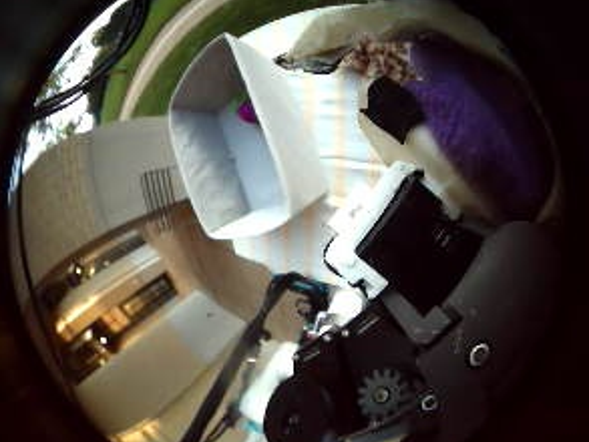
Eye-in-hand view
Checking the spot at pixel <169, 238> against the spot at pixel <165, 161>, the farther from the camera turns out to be the spot at pixel <169, 238>.
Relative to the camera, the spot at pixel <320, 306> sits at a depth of 57.8 centimeters.
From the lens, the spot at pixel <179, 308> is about 307.1 centimeters away.
